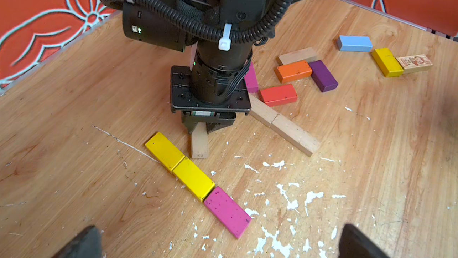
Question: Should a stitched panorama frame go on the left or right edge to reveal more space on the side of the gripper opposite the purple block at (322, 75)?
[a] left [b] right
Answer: [a]

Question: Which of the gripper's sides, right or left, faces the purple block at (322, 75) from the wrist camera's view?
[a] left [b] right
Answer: [b]

